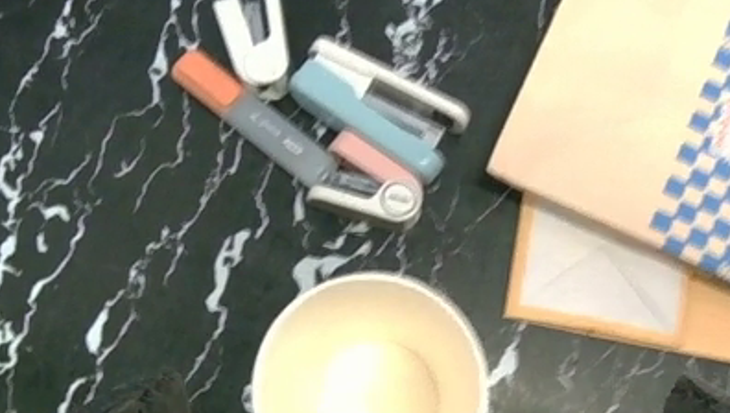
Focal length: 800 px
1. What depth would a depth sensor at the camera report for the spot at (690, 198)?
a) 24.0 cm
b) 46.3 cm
b
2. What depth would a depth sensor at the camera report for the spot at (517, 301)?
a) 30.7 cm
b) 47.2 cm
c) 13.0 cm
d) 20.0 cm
b
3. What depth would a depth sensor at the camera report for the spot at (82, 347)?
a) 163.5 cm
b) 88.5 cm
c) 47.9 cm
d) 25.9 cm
c
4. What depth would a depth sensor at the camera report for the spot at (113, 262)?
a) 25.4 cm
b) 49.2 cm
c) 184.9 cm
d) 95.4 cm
b
